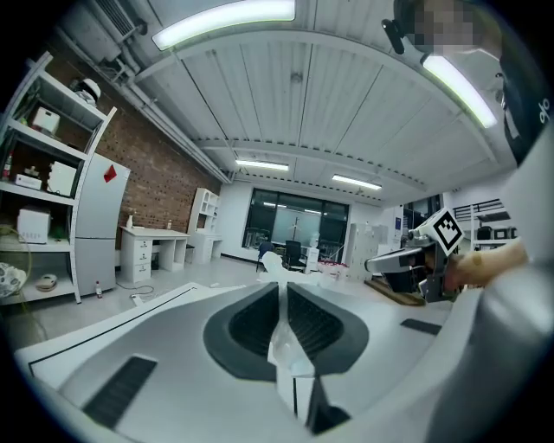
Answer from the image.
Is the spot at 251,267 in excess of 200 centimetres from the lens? yes
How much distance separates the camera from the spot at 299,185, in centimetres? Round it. Approximately 435 centimetres.
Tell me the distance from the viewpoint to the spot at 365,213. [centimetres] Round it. 431 centimetres or so.
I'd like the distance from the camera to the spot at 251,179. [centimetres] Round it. It's 438 centimetres away.
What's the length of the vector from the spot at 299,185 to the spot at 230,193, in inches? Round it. Roughly 96 inches in a straight line.
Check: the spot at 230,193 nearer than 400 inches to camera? yes
